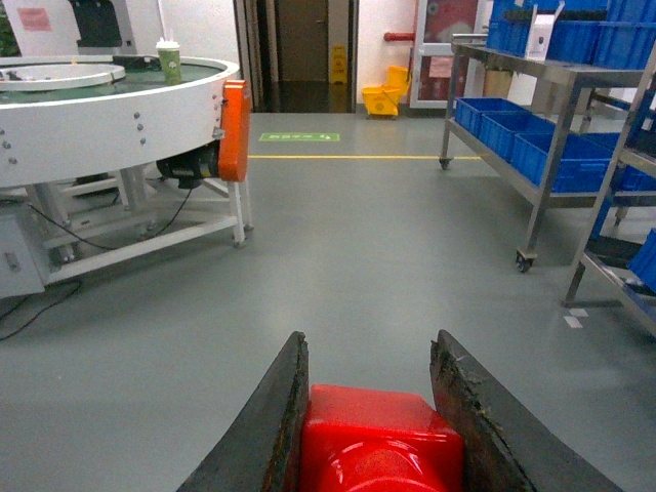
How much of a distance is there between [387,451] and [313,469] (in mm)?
15

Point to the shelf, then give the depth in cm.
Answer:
(557, 152), 168.0 cm

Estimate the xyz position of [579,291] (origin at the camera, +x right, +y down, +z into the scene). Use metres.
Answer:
(1.111, 0.161, 1.852)

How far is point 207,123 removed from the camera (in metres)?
1.690

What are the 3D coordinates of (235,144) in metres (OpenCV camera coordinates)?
(-0.424, -0.483, 1.770)

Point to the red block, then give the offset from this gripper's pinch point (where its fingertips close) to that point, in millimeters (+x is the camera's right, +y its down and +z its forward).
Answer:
[380,446], offset (-1, 11, -27)

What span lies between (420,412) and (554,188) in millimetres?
1997

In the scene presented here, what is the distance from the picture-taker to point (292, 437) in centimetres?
7.5

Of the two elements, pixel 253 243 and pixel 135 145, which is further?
pixel 253 243

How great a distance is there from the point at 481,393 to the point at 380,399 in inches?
0.88

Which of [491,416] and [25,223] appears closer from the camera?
[491,416]

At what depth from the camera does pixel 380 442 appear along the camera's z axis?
0.245 feet

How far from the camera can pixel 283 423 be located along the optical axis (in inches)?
2.69

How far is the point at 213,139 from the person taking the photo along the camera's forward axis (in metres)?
1.752

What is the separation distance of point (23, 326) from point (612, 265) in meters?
2.380

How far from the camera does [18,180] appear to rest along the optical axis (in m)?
1.296

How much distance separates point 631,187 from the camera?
1.834 metres

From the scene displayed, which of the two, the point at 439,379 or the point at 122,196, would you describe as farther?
the point at 122,196

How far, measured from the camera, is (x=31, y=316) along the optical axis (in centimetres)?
170.0
